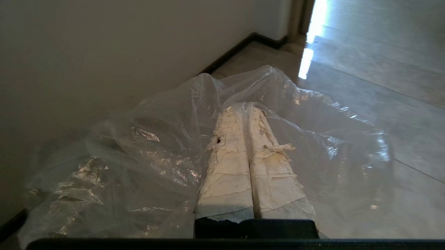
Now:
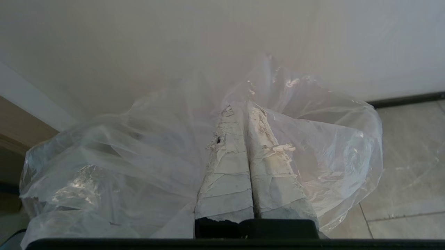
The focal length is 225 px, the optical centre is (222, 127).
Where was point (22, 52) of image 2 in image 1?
out of view
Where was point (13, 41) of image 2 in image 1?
out of view
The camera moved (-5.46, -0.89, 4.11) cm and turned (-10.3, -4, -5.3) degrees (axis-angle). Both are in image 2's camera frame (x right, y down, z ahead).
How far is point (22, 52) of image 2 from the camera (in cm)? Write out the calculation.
Same point in image 1: out of view, so can't triangulate
Depth ≈ 46.0 cm
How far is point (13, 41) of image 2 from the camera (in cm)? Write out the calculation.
Same point in image 1: out of view, so can't triangulate
Depth ≈ 43.7 cm
